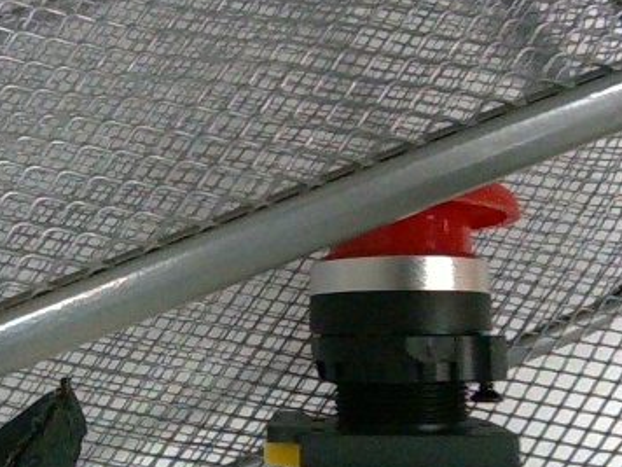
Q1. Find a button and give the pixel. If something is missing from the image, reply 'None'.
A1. (409, 399)

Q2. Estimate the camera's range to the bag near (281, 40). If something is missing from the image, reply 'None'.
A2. None

